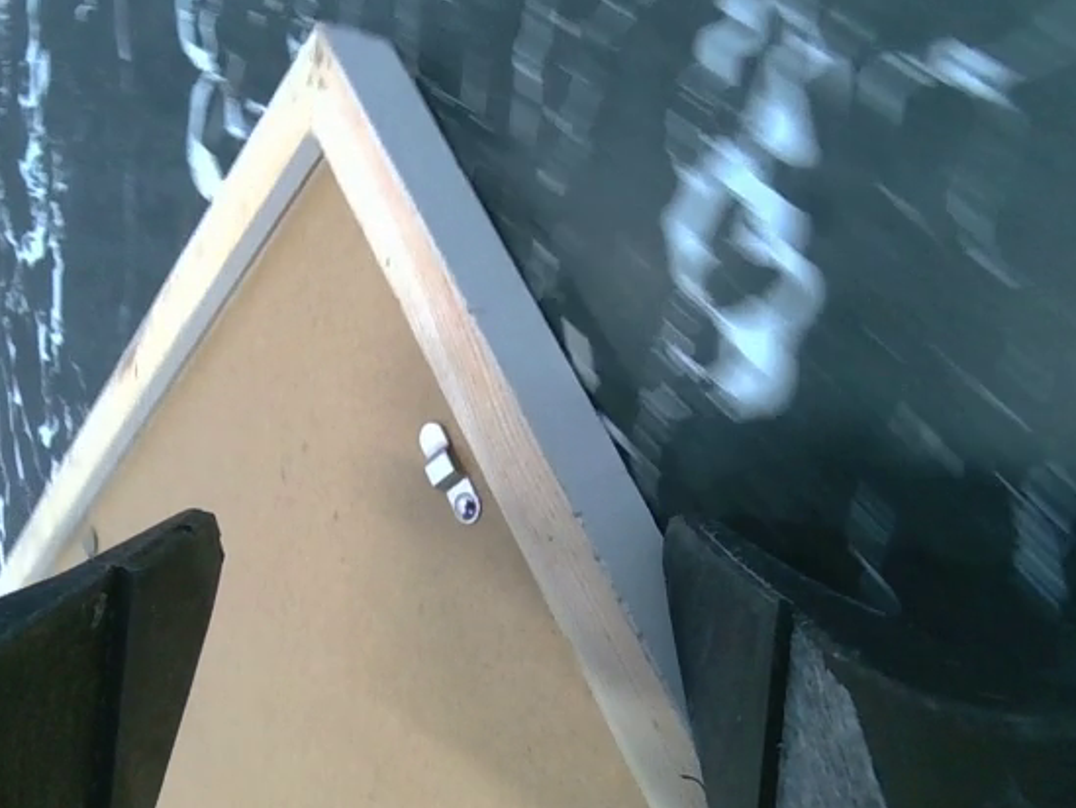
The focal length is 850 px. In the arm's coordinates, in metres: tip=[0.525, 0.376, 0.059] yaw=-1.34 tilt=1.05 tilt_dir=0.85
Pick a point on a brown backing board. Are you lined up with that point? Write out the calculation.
Brown backing board: at (347, 120)
Going straight down, the gripper lands at: (499, 519)
Gap right in the picture ≈ -0.037 m
Gap up in the picture ≈ 0.080 m
Picture right, in the arm's axes = (cos(yaw), sin(yaw)) = (cos(-1.34), sin(-1.34)) = (0.229, -0.973)
Picture up, in the arm's axes = (-sin(yaw), cos(yaw)) = (0.973, 0.229)
Move = gap right × picture right + gap up × picture up = -0.037 × (0.229, -0.973) + 0.080 × (0.973, 0.229) = (0.069, 0.054) m
Goal = tip + move = (0.525, 0.376) + (0.069, 0.054) = (0.594, 0.430) m
Length of the move = √(0.069² + 0.054²) = 0.088 m
Lined up (within 0.02 m)? 0.088 ≥ 0.02, so no
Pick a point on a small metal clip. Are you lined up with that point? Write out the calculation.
Small metal clip: at (445, 477)
Going straight down, the gripper lands at: (499, 519)
Gap right in the picture ≈ -0.026 m
Gap up in the picture ≈ 0.005 m
Picture right, in the arm's axes = (cos(yaw), sin(yaw)) = (cos(-1.34), sin(-1.34)) = (0.229, -0.973)
Picture up, in the arm's axes = (-sin(yaw), cos(yaw)) = (0.973, 0.229)
Move = gap right × picture right + gap up × picture up = -0.026 × (0.229, -0.973) + 0.005 × (0.973, 0.229) = (-0.001, 0.026) m
Goal = tip + move = (0.525, 0.376) + (-0.001, 0.026) = (0.524, 0.402) m
Length of the move = √((-0.001)² + 0.026²) = 0.026 m
Lined up (within 0.02 m)? 0.026 ≥ 0.02, so no
